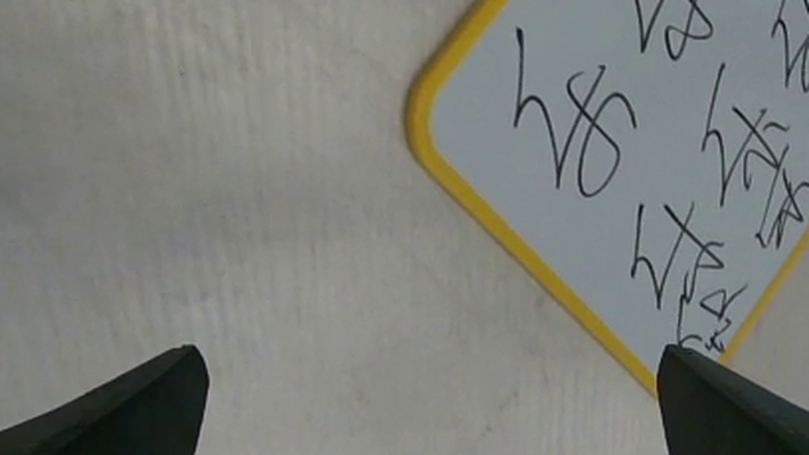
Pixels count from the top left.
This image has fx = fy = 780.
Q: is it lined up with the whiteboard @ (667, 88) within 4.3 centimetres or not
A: no
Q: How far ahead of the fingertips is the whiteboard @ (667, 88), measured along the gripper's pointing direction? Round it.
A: 15 centimetres
